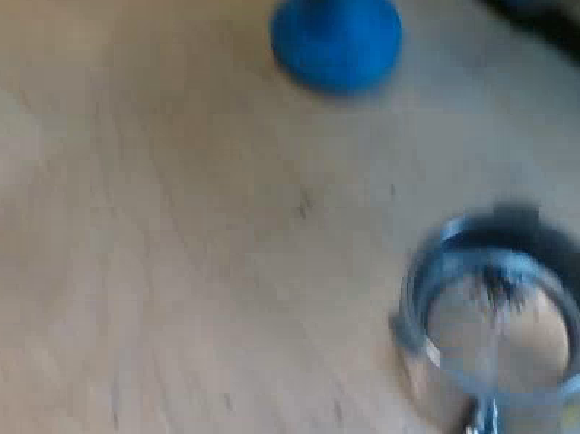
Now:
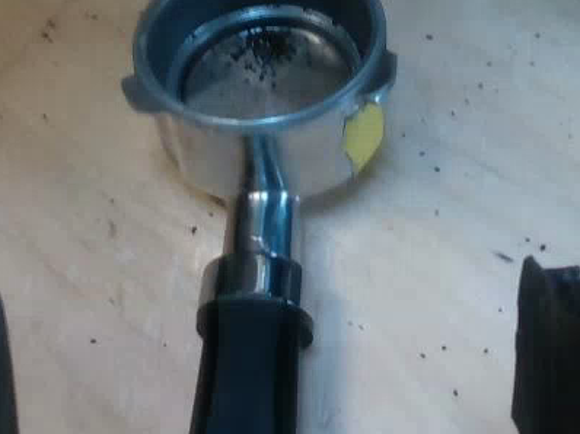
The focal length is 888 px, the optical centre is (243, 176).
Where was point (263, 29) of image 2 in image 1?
[499, 272]
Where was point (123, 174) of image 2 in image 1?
[354, 362]
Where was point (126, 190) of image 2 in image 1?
[354, 378]
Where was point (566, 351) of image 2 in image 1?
on the gripper
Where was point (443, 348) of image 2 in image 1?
out of view
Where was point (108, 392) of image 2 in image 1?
out of view
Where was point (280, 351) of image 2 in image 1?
out of view
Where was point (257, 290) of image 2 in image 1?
out of view
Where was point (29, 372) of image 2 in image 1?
out of view
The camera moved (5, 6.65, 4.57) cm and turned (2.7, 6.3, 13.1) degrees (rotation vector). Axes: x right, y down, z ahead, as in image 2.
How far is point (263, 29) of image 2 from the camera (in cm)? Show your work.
Match in image 1: (499, 272)
Lens distortion: small
With the camera's turn undone = (499, 272) rotated by (-2.7, -6.3, -13.1) degrees = (417, 263)
Disparity in y = 263 - 29 = 234 px
Pixels from centre = 263 - 176 = 87 px
Depth = (focal length * move down - pixels from centre * move ahead) / disparity = (888 * 6.65 - 87 * 4.57) / 234 = (5905.2 - 397.59) / 234 = 5507.61 / 234 = 23.5 cm
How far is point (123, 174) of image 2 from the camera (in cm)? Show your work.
Match in image 1: (354, 362)
Lens distortion: small
With the camera's turn undone = (354, 362) rotated by (-2.7, -6.3, -13.1) degrees = (301, 385)
Disparity in y = 385 - 174 = 211 px
Pixels from centre = 385 - 176 = 209 px
Depth = (focal length * move down - pixels from centre * move ahead) / disparity = (888 * 6.65 - 209 * 4.57) / 211 = (5905.2 - 955.13) / 211 = 4950.07 / 211 = 23.5 cm
